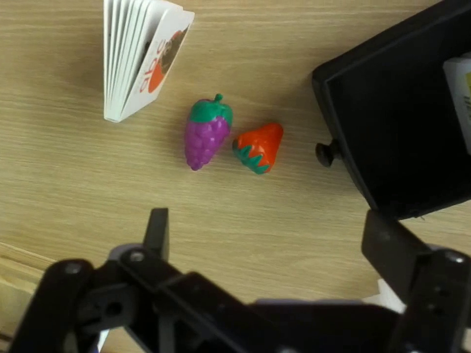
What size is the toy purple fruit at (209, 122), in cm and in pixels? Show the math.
Physical size ≈ 7.8 cm
Opposite edges: (198, 170), (216, 95)
Size in pixels = √((216 - 198)² + (170 - 95)²) = 77 px
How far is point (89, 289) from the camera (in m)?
0.10
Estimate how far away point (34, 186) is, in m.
0.45
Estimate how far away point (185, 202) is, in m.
0.41
